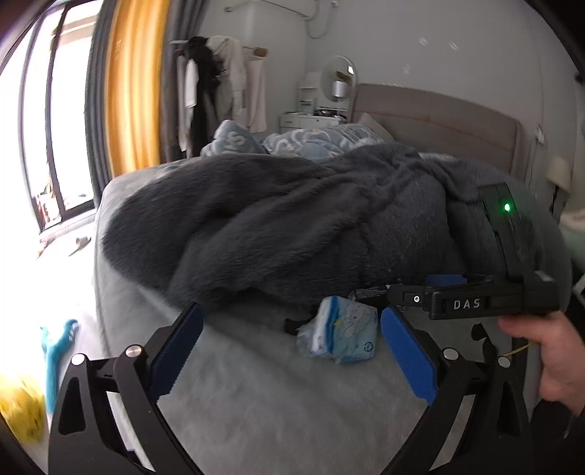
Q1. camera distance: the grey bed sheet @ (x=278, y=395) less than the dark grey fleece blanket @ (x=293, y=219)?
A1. Yes.

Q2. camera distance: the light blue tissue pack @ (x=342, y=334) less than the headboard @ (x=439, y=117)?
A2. Yes.

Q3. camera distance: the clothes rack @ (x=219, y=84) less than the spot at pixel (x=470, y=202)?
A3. No.

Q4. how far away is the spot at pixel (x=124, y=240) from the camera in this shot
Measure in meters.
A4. From where the picture was taken, the spot at pixel (x=124, y=240) is about 0.194 m away.

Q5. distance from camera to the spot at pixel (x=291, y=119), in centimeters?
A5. Measured from the camera, the spot at pixel (x=291, y=119) is 214.1 cm away.

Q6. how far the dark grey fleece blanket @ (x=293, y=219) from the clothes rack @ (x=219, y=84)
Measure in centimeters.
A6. The distance separating the dark grey fleece blanket @ (x=293, y=219) and the clothes rack @ (x=219, y=84) is roughly 181.6 cm.

